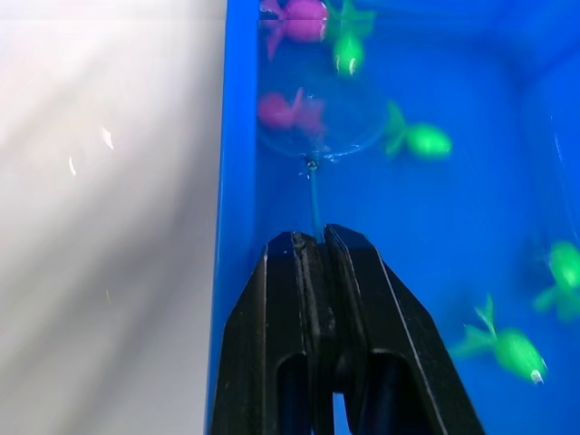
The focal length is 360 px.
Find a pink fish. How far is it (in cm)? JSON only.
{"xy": [301, 22], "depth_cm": 18.0}
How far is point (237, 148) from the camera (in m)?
0.097
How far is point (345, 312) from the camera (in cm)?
6.5
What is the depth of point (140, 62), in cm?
20.5
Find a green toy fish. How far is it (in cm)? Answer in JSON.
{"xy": [517, 353], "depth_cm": 14.9}
